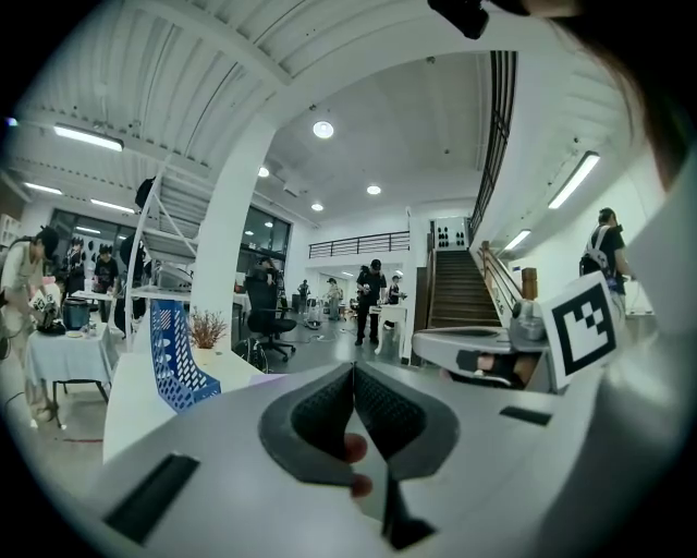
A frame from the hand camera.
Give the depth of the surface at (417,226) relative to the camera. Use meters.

approx. 2.30 m

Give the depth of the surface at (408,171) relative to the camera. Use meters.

approx. 5.34 m

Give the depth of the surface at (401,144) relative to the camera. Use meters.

approx. 4.26 m

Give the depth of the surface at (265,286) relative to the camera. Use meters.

approx. 2.18 m

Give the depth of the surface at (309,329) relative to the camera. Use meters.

approx. 3.75 m

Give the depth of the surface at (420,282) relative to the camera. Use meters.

approx. 2.09 m

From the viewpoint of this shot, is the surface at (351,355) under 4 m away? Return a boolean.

true

